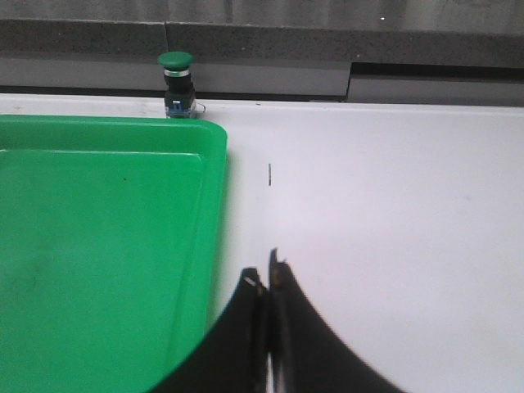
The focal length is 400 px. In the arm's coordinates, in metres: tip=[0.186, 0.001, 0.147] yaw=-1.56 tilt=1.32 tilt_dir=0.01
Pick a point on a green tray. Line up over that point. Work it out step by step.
Green tray: pixel (110, 200)
Going straight down, the gripper lands: below the image
Offset right in the image ≈ -0.136 m
Offset up in the image ≈ 0.206 m
Image right, in the arm's axes = (cos(yaw), sin(yaw)) = (cos(-1.56), sin(-1.56)) = (0.011, -1.000)
Image up, in the arm's axes = (-sin(yaw), cos(yaw)) = (1.000, 0.011)
Move = offset right × image right + offset up × image up = -0.136 × (0.011, -1.000) + 0.206 × (1.000, 0.011) = (0.205, 0.138) m
Target = tip + move = (0.186, 0.001) + (0.205, 0.138) = (0.391, 0.139) m
Distance to move = √(0.205² + 0.138²) = 0.247 m
Lined up before moving (within 0.02 m)? 0.247 ≥ 0.02, so no
